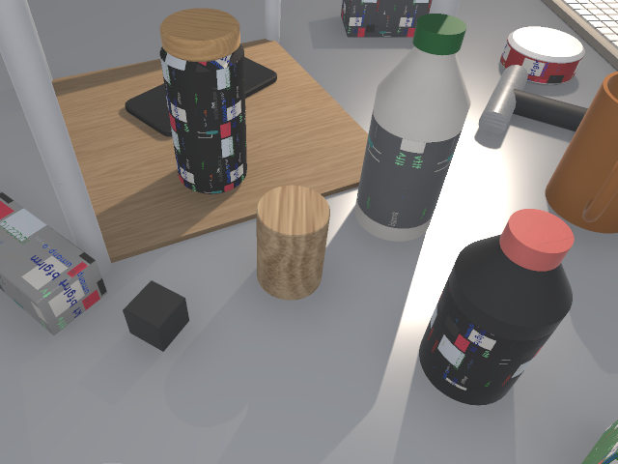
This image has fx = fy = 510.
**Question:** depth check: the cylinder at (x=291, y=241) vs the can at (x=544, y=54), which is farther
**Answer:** The can.

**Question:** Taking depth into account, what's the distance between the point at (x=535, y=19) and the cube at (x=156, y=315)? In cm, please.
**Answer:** 68.3 cm.

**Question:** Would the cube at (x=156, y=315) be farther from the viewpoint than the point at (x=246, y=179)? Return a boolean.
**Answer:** False

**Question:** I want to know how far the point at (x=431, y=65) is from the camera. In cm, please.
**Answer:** 32.2 cm.

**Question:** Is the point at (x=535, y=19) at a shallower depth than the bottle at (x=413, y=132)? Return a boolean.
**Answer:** False

